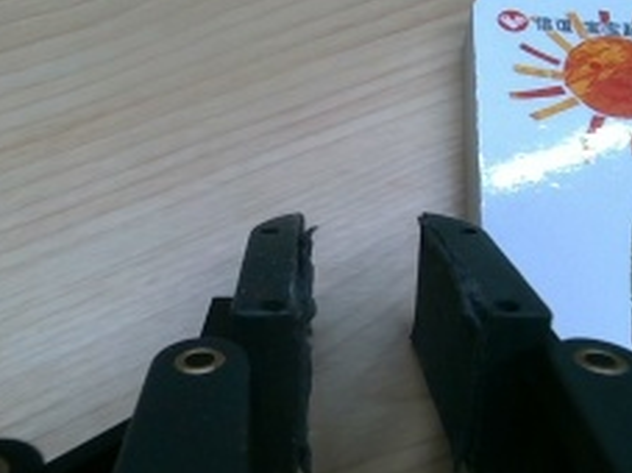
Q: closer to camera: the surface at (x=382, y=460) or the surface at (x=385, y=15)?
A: The surface at (x=382, y=460)
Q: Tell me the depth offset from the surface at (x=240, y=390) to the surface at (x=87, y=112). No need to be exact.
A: 70 mm
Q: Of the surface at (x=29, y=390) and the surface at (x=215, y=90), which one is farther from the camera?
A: The surface at (x=215, y=90)
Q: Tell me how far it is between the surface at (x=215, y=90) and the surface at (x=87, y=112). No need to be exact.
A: 29 mm
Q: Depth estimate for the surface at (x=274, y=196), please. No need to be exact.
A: 125 mm
